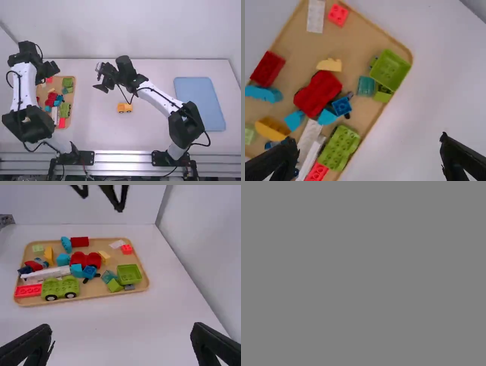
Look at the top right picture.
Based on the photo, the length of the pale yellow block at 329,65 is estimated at 5 cm.
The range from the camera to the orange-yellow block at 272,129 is 28 cm.
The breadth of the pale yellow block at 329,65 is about 3 cm.
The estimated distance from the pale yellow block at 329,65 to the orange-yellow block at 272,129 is 17 cm.
